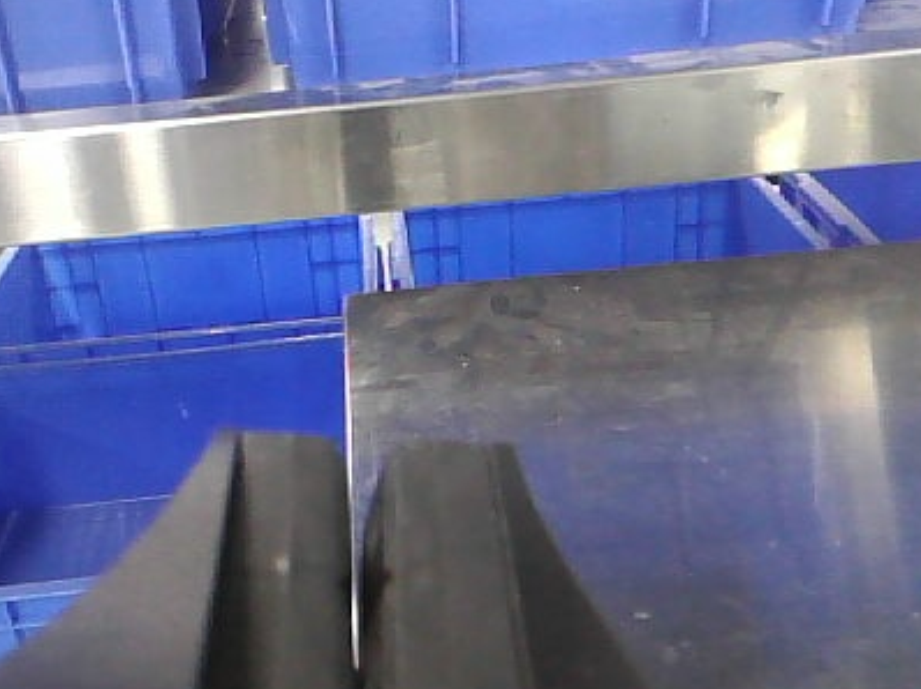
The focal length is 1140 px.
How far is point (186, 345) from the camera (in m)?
1.118
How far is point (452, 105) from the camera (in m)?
0.558
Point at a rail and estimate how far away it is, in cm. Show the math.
Pixel: (315, 167)
Edge pixels: (353, 102), (363, 211)
Size in the image = √((363 − 353)² + (211 − 102)²) = 109 px
Physical size ≈ 5.6 cm
Distance from the camera = focal length × physical size ÷ size in the image = 1140 × 5.6 ÷ 109 = 58.6 cm
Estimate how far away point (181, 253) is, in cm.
144.3
